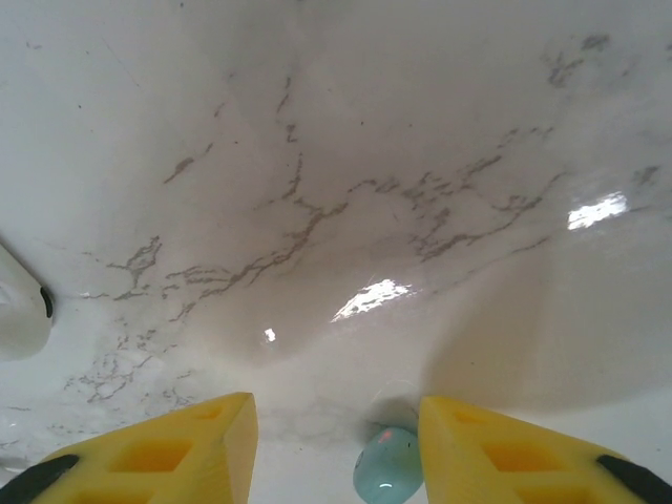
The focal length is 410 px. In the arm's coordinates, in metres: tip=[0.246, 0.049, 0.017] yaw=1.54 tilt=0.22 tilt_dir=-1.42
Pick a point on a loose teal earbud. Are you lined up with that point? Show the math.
Loose teal earbud: at (387, 469)
Where the gripper would land: (348, 384)
Gap right in the picture ≈ 0.011 m
Gap up in the picture ≈ -0.016 m
Picture right, in the arm's axes = (cos(yaw), sin(yaw)) = (cos(1.54), sin(1.54)) = (0.031, 1.000)
Picture up, in the arm's axes = (-sin(yaw), cos(yaw)) = (-1.000, 0.031)
Move = gap right * picture right + gap up * picture up = 0.011 * (0.031, 1.000) + (-0.016) * (-1.000, 0.031) = (0.016, 0.011) m
Target = tip + move = (0.246, 0.049) + (0.016, 0.011) = (0.262, 0.060) m
Length of the move = sqrt(0.016^2 + 0.011^2) = 0.019 m
Lined up (within 0.02 m)? 0.019 < 0.02, so yes
